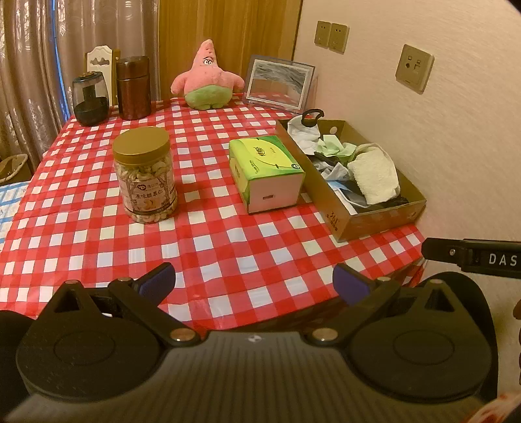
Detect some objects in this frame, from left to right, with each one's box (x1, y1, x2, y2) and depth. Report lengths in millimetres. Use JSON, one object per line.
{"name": "black transparent container", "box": [72, 72, 109, 126], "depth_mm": 584}
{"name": "white chair", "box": [85, 45, 120, 106], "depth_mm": 931}
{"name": "snack jar", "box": [112, 127, 178, 224], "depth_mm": 321}
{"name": "brown metal canister", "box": [116, 56, 151, 120], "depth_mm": 576}
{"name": "pink starfish plush toy", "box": [171, 39, 245, 110], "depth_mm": 666}
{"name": "green tissue box", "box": [229, 136, 305, 213], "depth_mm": 374}
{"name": "silver picture frame", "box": [243, 55, 315, 114], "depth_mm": 724}
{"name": "open cardboard box", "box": [276, 119, 426, 242], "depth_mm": 367}
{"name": "wall socket", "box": [315, 21, 331, 48], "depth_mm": 614}
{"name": "wall socket", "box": [328, 23, 349, 54], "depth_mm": 542}
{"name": "white towel", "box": [347, 143, 400, 205], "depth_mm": 419}
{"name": "wall socket", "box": [396, 44, 434, 93], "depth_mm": 358}

